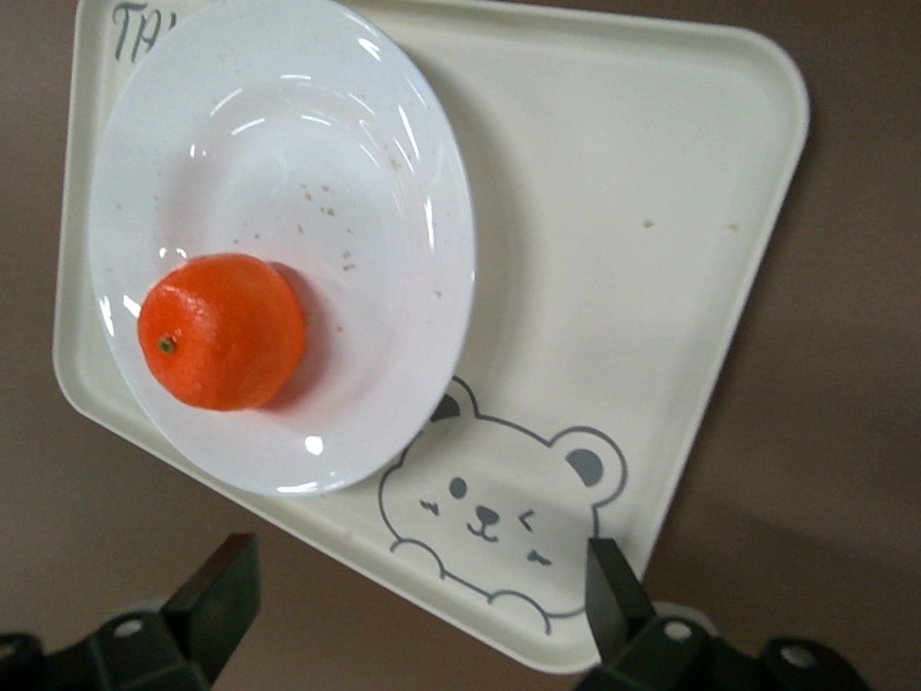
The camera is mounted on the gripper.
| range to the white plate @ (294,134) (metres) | 0.274 |
